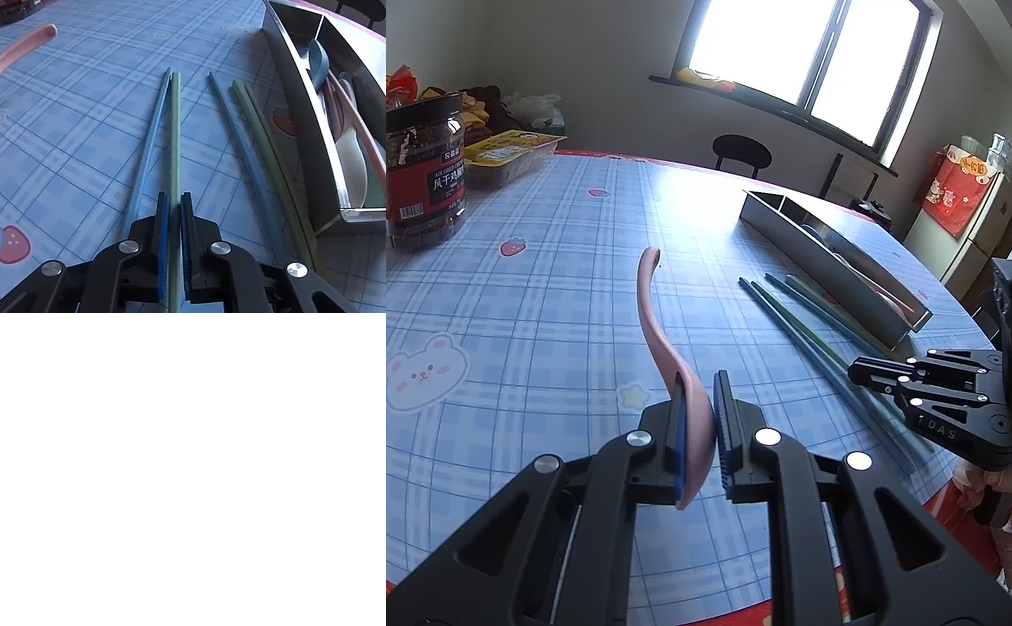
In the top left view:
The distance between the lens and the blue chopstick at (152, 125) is 0.17 m.
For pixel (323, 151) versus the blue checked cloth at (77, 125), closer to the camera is pixel (323, 151).
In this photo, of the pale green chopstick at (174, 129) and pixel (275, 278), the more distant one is the pale green chopstick at (174, 129).
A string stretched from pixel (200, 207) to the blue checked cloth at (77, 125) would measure 0.10 m.
